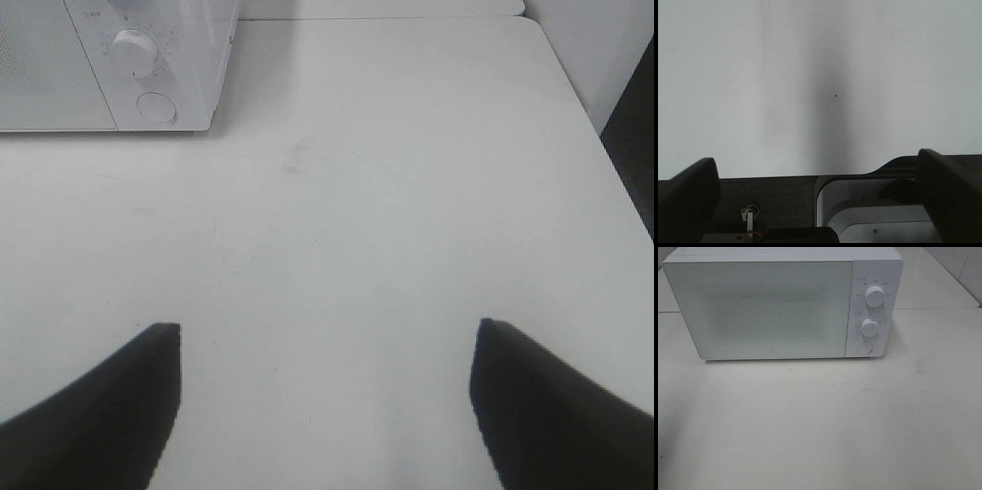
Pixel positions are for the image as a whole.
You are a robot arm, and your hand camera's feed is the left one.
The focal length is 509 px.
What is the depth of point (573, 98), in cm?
57.4
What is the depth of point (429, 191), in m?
0.482
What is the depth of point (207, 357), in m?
0.378
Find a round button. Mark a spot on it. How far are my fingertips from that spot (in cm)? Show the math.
Where the fingertips would meet: pixel (327, 358), depth ≈ 12.0 cm
Round button: pixel (155, 105), depth ≈ 49.2 cm
Forward = object depth − fingertip depth = 49.2 − 12.0 = 37.2 cm
Right of the fingertips ≈ -16.4 cm
Down from the fingertips ≈ -14.6 cm
Distance = √(forward² + right² + down²) = √(37.2² + (-16.4)² + (-14.6)²) = 43.2 cm
